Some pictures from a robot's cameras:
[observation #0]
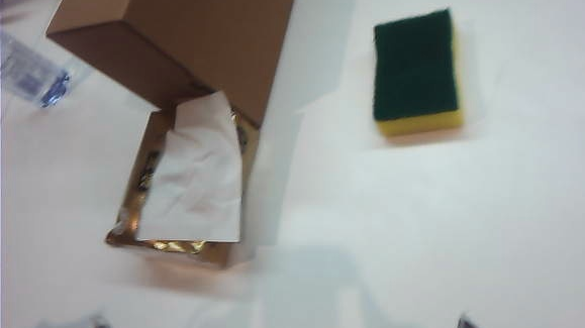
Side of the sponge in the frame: right.
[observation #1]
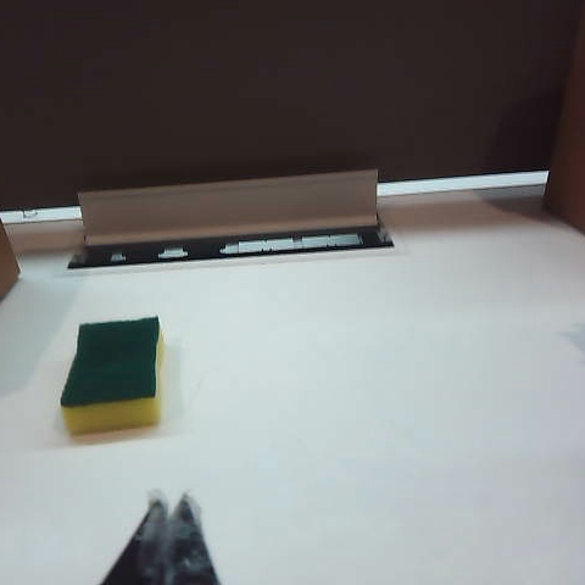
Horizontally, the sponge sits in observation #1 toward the left.
